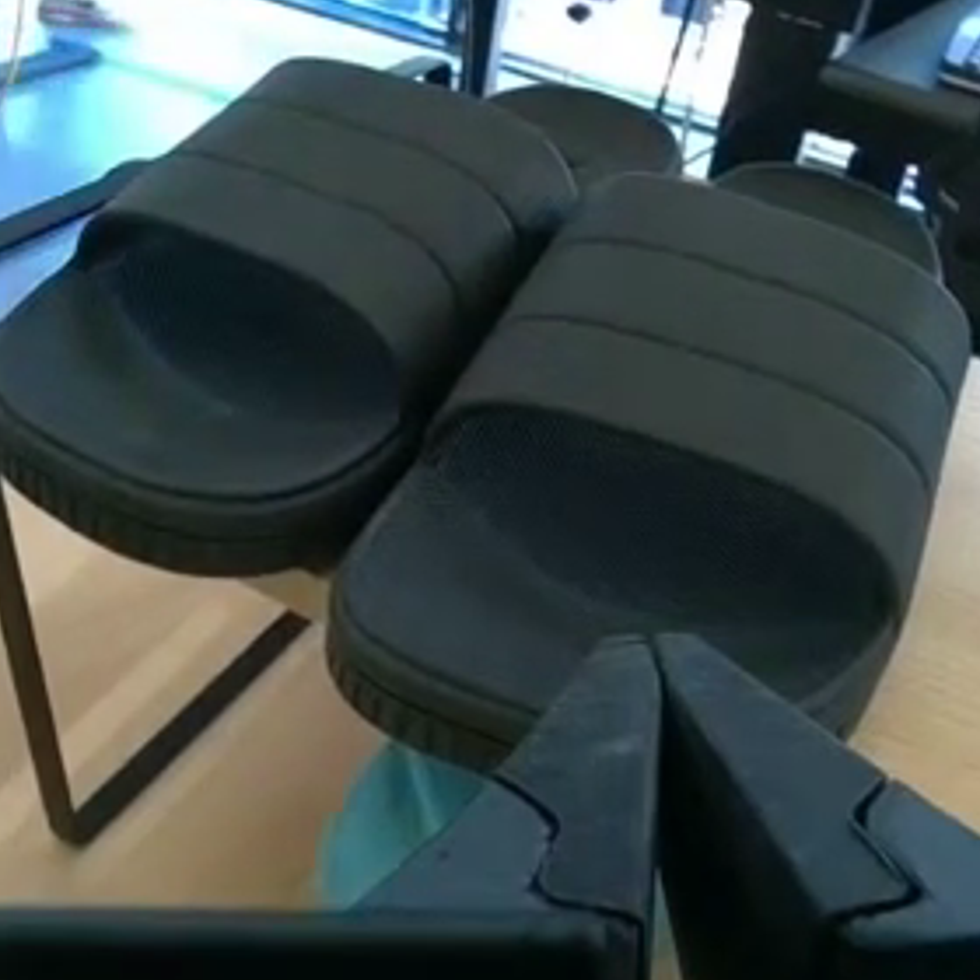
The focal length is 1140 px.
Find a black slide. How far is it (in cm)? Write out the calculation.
Position in the image: (670, 484)
Edge pixels: (428, 434), (922, 550)
Apparent span = √((922 − 428)² + (550 − 434)²) = 507 px
Actual span ≈ 9.1 cm
Depth = focal length × actual span ÷ apparent span = 1140 × 9.1 ÷ 507 = 20.5 cm
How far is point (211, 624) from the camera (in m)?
0.393
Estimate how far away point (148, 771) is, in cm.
34.3
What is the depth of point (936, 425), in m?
0.218
